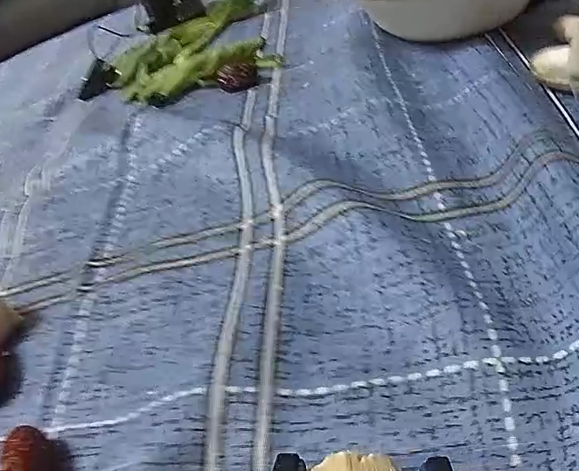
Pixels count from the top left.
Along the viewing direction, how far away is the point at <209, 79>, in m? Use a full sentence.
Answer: The point at <209, 79> lies at roughly 0.358 meters from the camera.
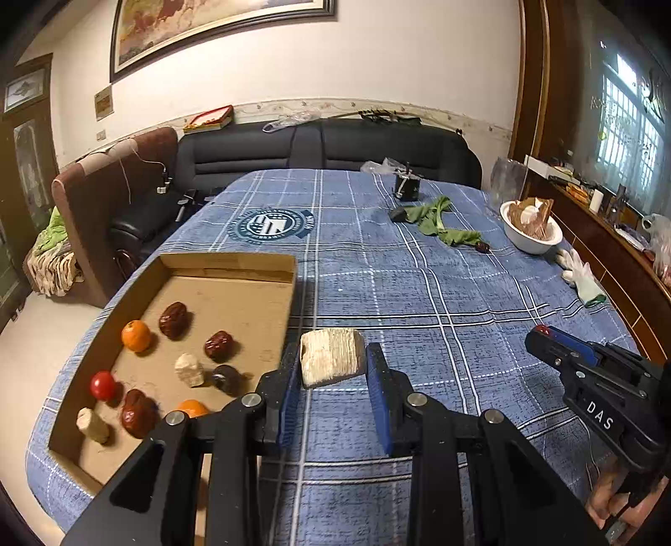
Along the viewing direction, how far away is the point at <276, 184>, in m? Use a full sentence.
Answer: The point at <276, 184> lies at roughly 0.594 meters from the camera.
